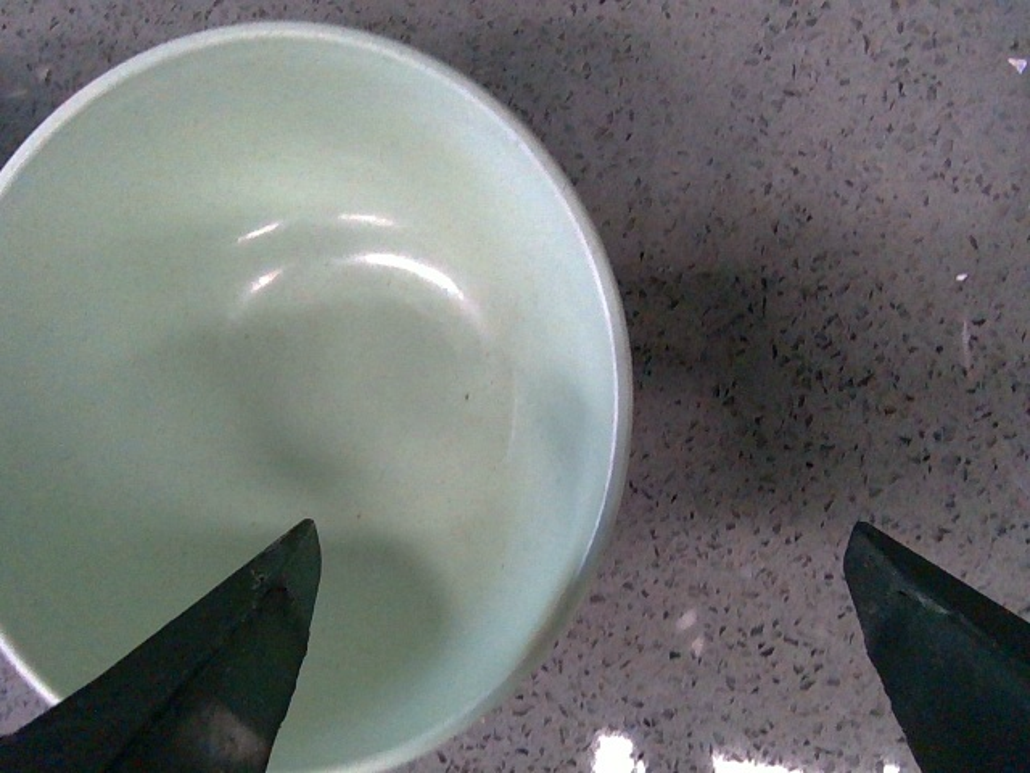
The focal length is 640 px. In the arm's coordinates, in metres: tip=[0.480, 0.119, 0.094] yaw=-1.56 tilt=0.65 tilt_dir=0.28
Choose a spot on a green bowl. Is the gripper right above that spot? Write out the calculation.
Green bowl: pixel (309, 289)
Where the gripper would land: (566, 538)
Offset right in the image ≈ -0.070 m
Offset up in the image ≈ 0.054 m
Image right, in the arm's axes = (cos(yaw), sin(yaw)) = (cos(-1.56), sin(-1.56)) = (0.011, -1.000)
Image up, in the arm's axes = (-sin(yaw), cos(yaw)) = (1.000, 0.011)
Move = offset right × image right + offset up × image up = -0.070 × (0.011, -1.000) + 0.054 × (1.000, 0.011) = (0.053, 0.071) m
Target = tip + move = (0.480, 0.119) + (0.053, 0.071) = (0.533, 0.190) m
Length of the move = √(0.053² + 0.071²) = 0.089 m
Lined up (within 0.02 m)? 0.089 ≥ 0.02, so no
